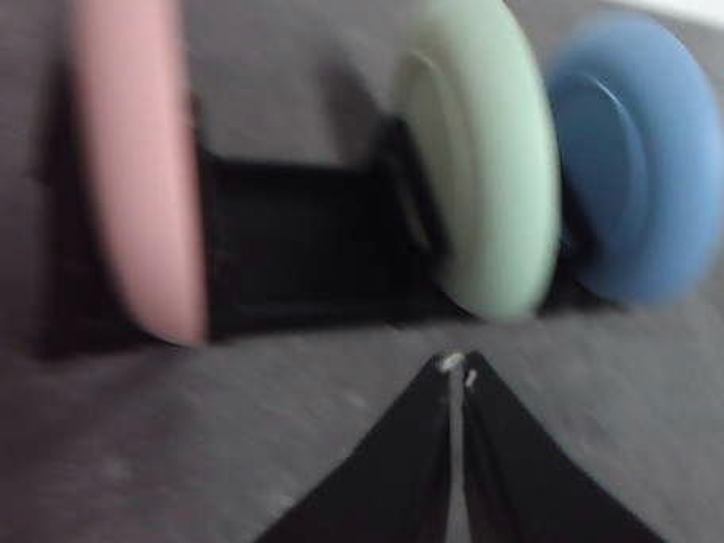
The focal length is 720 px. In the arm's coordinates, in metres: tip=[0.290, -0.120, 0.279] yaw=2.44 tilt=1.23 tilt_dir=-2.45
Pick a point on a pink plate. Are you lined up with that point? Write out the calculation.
Pink plate: at (137, 107)
Going straight down, the gripper lands: below the picture
Gap right in the picture ≈ -0.079 m
Gap up in the picture ≈ 0.119 m
Picture right, in the arm's axes = (cos(yaw), sin(yaw)) = (cos(2.44), sin(2.44)) = (-0.764, 0.645)
Picture up, in the arm's axes = (-sin(yaw), cos(yaw)) = (-0.645, -0.764)
Move = gap right × picture right + gap up × picture up = -0.079 × (-0.764, 0.645) + 0.119 × (-0.645, -0.764) = (-0.016, -0.142) m
New position = tip + move = (0.290, -0.120) + (-0.016, -0.142) = (0.274, -0.262) m
Length of the move = √((-0.016)² + (-0.142)²) = 0.143 m
Lined up (within 0.02 m)? 0.143 ≥ 0.02, so no
